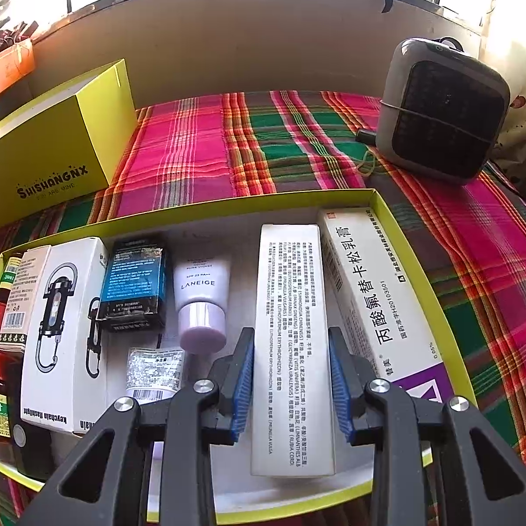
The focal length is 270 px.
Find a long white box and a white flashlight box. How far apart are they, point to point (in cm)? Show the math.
Long white box: pixel (293, 408), depth ≈ 9.3 cm
White flashlight box: pixel (67, 274), depth ≈ 10.7 cm
Difference across the image ≈ 13.2 cm
Depth difference = 10.7 − 9.3 = 1.4 cm
Total distance = √(difference across the image² + depth difference²) = √(13.2² + 1.4²) = 13.3 cm
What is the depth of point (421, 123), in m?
0.189
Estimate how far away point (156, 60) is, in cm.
32.1
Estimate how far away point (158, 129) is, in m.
0.258
